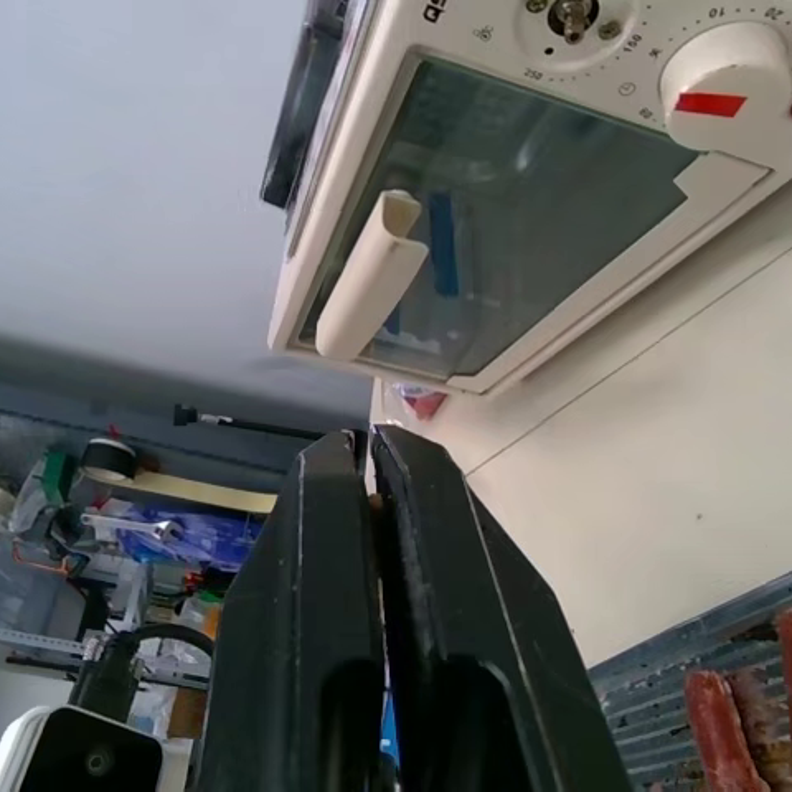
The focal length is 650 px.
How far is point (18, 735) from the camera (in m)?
0.186
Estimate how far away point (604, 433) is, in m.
0.376
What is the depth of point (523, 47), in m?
0.218
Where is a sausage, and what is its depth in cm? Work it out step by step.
Pixel: (711, 743)
Edge pixels: (696, 745), (740, 727)
Apparent span = √((740 − 696)² + (745 − 727)²) = 48 px
True span ≈ 1.7 cm
Distance from the camera = focal length × true span / apparent span = 650 × 1.7 / 48 = 23.0 cm
